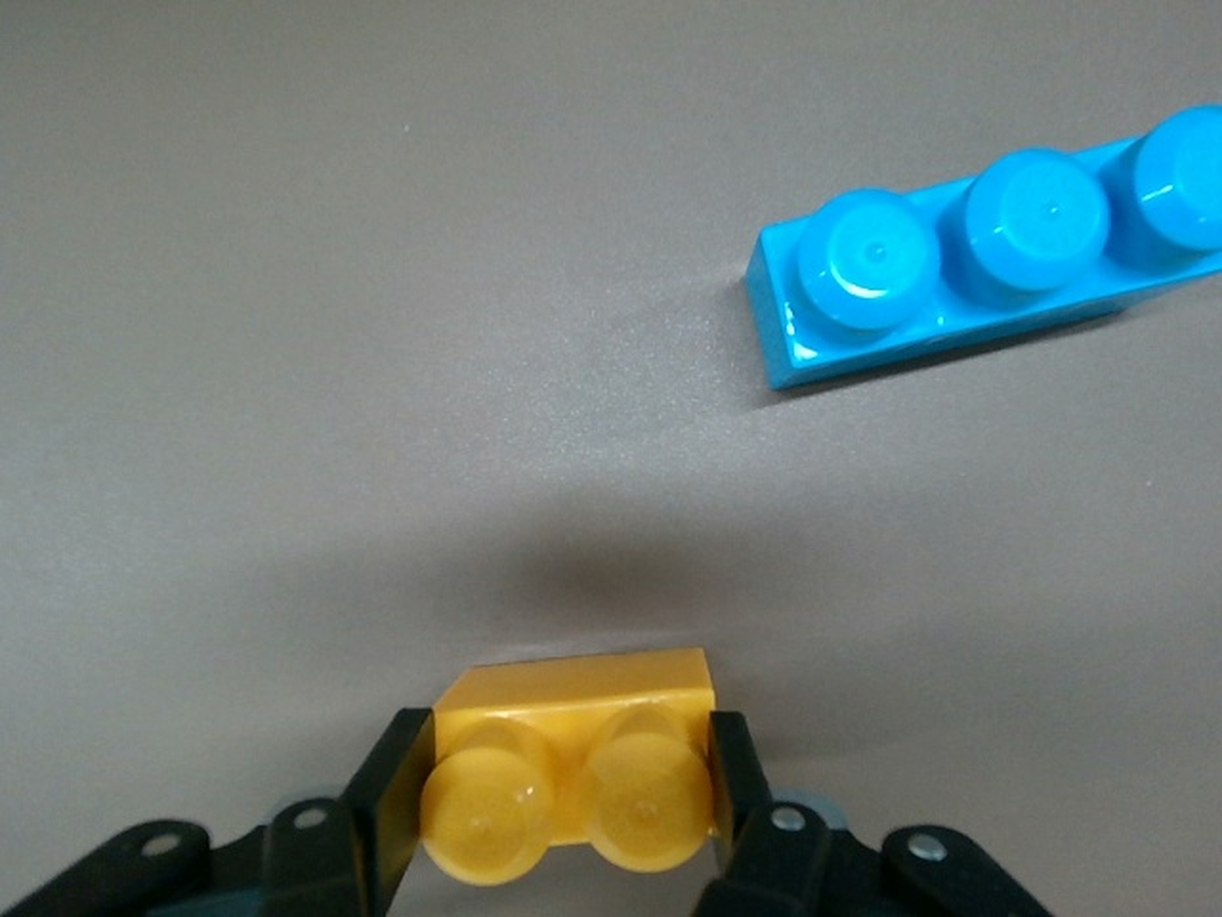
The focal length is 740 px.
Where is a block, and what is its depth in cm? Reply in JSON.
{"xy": [583, 749], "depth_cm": 15.2}
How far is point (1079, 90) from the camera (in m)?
0.186
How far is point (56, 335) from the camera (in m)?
0.198
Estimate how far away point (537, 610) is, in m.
0.192
